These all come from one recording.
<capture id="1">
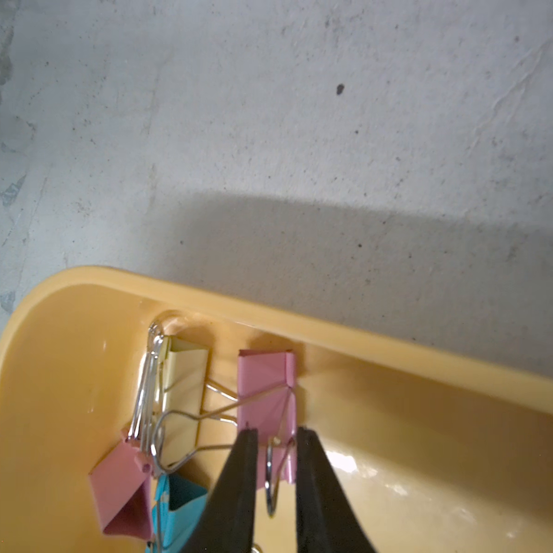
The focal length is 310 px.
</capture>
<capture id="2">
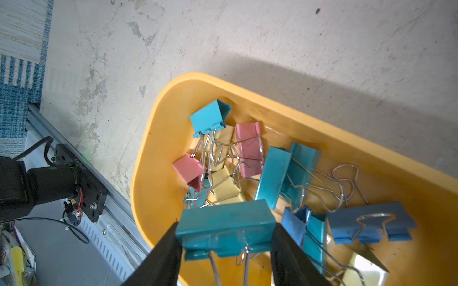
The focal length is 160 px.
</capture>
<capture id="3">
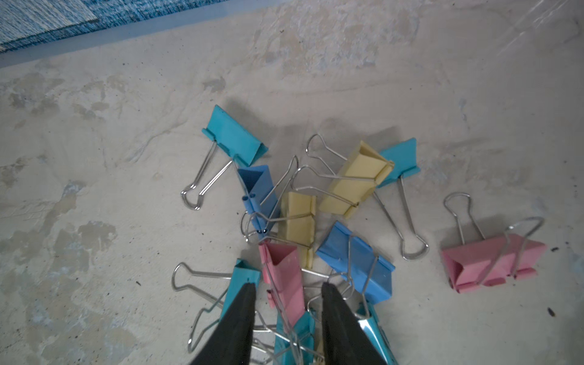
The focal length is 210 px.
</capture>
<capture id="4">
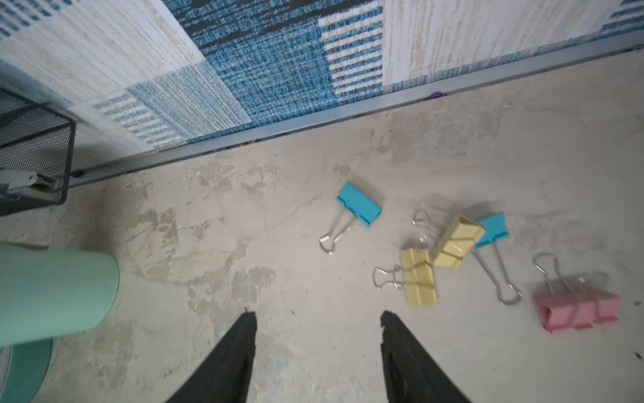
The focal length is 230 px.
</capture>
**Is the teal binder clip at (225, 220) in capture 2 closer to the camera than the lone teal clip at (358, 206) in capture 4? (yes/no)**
Yes.

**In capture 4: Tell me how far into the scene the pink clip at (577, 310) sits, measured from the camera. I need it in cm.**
~18.9 cm.

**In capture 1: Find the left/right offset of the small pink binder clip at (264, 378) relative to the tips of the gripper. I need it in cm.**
Left by 0.6 cm.

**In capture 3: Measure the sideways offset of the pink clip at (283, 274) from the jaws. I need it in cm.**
Left by 0.4 cm.

